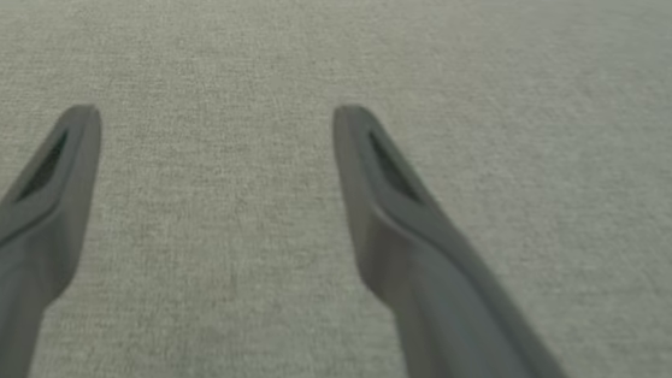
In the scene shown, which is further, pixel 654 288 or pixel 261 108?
pixel 261 108

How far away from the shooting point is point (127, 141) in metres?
0.22

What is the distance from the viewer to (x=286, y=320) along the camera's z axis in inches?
7.02

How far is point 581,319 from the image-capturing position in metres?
0.20

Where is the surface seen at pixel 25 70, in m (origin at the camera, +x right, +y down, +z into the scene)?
(-0.141, -0.053, 0.246)

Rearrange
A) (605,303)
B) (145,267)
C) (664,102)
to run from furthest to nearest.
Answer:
(664,102), (605,303), (145,267)

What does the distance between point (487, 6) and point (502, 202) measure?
0.17 metres

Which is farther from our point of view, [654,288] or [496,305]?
[654,288]

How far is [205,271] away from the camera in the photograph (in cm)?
18.4

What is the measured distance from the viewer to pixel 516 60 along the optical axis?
12.05 inches

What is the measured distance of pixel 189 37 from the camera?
28.5 centimetres

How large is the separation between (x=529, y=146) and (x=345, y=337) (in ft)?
0.40

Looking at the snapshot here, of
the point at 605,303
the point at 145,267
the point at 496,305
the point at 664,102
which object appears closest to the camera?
the point at 496,305

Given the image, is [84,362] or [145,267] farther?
[145,267]

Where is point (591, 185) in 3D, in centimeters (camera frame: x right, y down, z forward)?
(9.3, -0.3, 24.4)

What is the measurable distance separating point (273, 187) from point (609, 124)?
0.501ft

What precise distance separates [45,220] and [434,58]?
24.6cm

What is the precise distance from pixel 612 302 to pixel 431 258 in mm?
143

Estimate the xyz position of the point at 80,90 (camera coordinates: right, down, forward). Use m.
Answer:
(-0.110, -0.041, 0.238)

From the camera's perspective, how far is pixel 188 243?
0.19 metres

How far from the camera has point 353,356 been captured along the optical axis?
175 millimetres

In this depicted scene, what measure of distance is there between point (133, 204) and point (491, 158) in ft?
0.45

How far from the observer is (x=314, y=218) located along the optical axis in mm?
207
